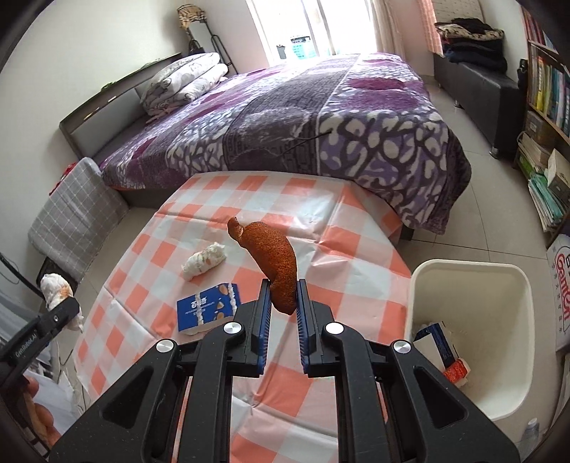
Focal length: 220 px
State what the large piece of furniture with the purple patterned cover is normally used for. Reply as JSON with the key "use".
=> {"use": "sleeping"}
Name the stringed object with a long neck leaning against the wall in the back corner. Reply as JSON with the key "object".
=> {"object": "guitar"}
Is point (x=444, y=201) nearer the camera than the orange scrap at (x=274, y=260) is? Answer yes or no.
=> no
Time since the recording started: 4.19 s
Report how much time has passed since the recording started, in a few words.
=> 4.19 seconds
Which is the closer of the two, point (x=317, y=202) or the spot at (x=208, y=308)? Reply in plain English.
=> The spot at (x=208, y=308) sits closer.
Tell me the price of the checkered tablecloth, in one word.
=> Unknown
Is point (x=249, y=342) in excess of 20 cm from the lens? Answer yes or no.
=> no
